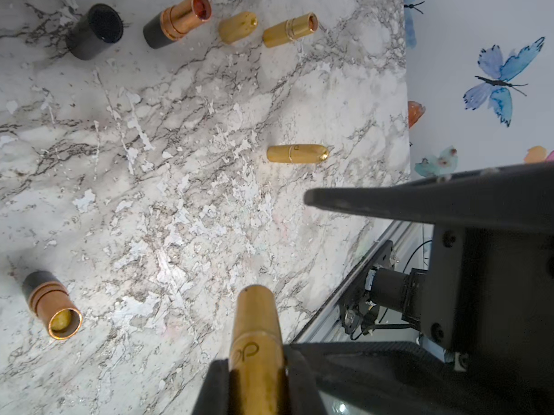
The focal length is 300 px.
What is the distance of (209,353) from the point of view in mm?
310

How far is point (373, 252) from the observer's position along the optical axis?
591 mm

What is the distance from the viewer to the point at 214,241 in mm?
299

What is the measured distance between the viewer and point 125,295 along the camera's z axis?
0.236 metres

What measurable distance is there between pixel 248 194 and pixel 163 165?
10.5 cm

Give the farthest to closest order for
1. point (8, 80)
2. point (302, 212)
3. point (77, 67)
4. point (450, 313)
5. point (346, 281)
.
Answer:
point (346, 281) → point (302, 212) → point (77, 67) → point (8, 80) → point (450, 313)

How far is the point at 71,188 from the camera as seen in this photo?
0.651 feet

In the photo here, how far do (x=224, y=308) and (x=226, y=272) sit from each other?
3.7 centimetres

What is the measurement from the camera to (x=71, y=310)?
15.6 cm

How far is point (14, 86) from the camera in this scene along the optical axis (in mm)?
169

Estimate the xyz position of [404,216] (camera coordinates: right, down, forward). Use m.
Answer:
(0.041, 0.003, 0.103)

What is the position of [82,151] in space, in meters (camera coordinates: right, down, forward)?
(-0.137, -0.037, 0.201)

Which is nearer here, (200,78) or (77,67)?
(77,67)

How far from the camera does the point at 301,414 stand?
2.64 inches

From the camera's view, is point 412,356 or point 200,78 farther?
point 200,78

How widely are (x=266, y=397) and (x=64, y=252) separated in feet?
0.632

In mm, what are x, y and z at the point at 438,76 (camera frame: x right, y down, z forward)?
(336, -259, 667)

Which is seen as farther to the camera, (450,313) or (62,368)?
(62,368)

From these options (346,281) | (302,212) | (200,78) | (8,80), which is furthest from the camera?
(346,281)

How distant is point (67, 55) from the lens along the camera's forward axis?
0.616 ft

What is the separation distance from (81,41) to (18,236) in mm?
120

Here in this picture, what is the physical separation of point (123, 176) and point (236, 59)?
0.156 m

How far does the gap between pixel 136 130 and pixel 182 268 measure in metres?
0.120
